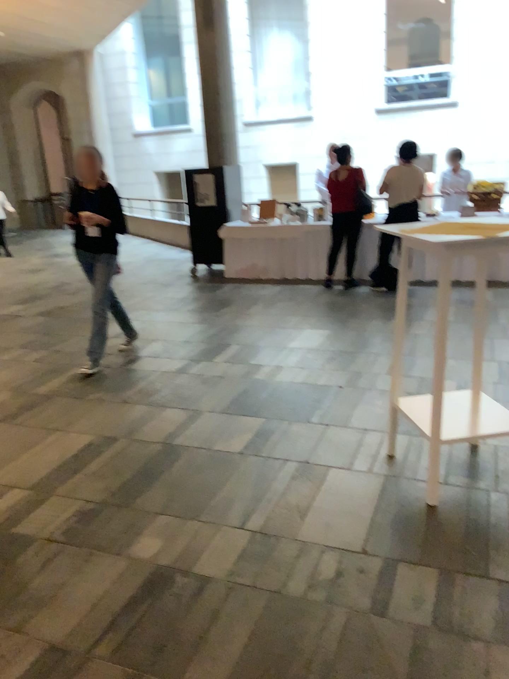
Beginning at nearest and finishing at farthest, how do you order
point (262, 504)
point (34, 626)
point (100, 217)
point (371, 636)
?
point (371, 636)
point (34, 626)
point (262, 504)
point (100, 217)

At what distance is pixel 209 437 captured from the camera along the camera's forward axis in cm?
325

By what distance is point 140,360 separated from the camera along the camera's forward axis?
15.2ft

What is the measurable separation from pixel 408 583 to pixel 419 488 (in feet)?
2.14

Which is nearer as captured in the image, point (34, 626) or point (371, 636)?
point (371, 636)

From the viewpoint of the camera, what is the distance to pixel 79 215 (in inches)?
172

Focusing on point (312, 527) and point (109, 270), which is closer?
point (312, 527)

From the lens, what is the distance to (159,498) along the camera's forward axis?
2689 mm

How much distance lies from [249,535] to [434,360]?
3.55 feet

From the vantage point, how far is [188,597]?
81.1 inches

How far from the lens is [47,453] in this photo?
319 cm

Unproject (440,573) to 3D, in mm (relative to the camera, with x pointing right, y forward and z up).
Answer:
(685, 2096, -874)

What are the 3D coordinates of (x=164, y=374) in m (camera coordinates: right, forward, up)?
(-0.70, 4.31, -0.28)

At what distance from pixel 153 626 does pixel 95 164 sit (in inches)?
137

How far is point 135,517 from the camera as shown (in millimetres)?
2559

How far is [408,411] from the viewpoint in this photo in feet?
8.69

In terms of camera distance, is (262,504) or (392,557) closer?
(392,557)

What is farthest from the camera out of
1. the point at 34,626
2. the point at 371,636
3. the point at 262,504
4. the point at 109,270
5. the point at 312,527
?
the point at 109,270

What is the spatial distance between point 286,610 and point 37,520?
50.0 inches

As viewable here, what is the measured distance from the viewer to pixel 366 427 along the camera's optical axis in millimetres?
3250

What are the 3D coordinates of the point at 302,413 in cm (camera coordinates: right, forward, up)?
(29, 347, -47)

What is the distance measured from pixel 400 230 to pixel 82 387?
2654 mm

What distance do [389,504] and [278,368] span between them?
1.87 m
